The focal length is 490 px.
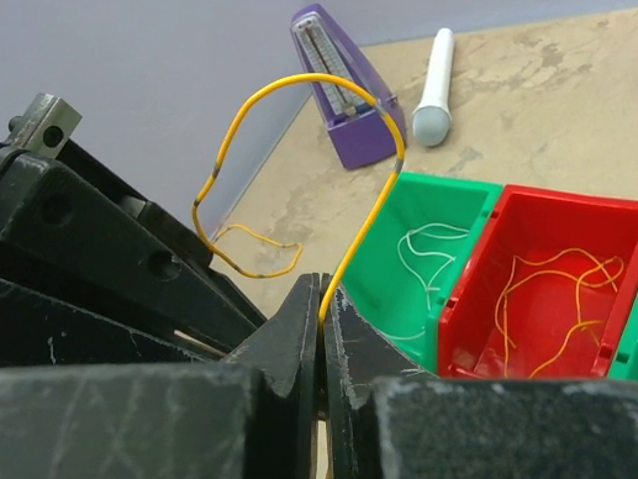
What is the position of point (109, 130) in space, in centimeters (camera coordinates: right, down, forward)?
(-29.2, -15.2, 67.3)

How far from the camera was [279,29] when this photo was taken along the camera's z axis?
864mm

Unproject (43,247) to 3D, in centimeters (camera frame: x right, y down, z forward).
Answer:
(-6.6, 0.2, 11.6)

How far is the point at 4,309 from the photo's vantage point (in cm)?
11.3

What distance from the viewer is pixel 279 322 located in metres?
0.102

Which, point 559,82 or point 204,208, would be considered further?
point 204,208

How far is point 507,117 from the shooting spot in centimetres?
57.6

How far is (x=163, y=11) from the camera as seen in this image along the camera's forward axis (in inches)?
27.72

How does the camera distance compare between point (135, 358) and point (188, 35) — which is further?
point (188, 35)

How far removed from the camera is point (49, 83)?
0.610m

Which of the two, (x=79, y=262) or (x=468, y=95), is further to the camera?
(x=468, y=95)

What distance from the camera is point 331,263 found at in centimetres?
58.9

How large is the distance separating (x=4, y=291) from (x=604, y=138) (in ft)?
1.766

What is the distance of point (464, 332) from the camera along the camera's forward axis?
15.51 inches

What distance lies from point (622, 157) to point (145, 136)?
60.9 cm

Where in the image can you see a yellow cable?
(244, 110)

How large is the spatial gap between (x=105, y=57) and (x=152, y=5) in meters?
0.109

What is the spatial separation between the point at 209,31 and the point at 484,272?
1.955 ft
